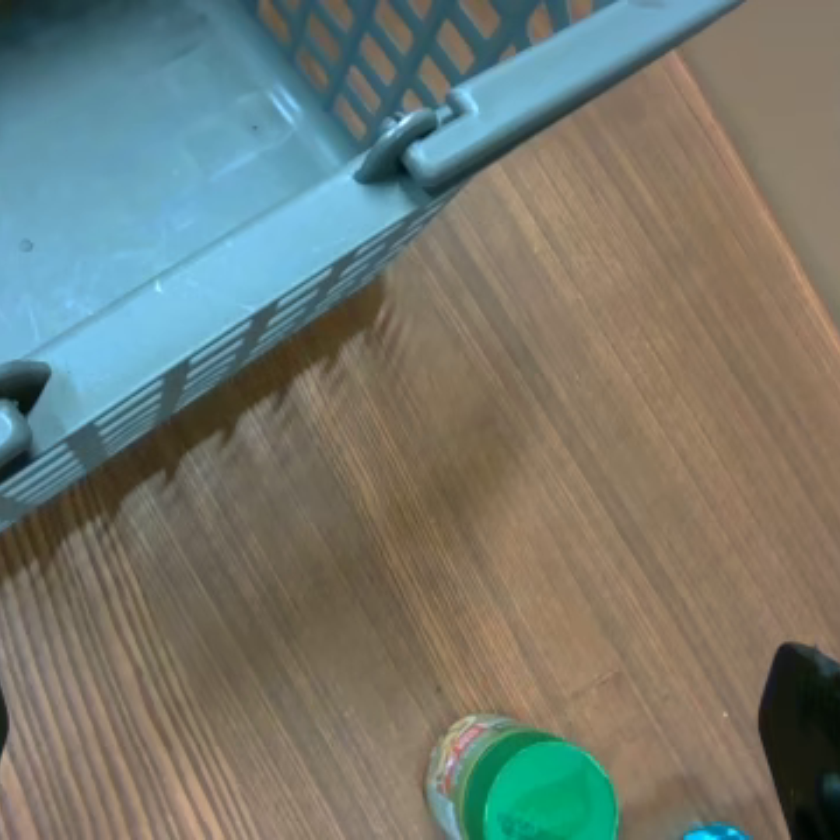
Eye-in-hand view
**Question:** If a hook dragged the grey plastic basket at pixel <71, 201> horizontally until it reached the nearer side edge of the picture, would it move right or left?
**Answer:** left

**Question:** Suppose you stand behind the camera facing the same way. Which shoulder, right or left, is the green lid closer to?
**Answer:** right

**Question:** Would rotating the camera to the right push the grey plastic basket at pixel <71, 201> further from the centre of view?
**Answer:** yes

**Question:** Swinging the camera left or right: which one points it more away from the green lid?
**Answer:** left

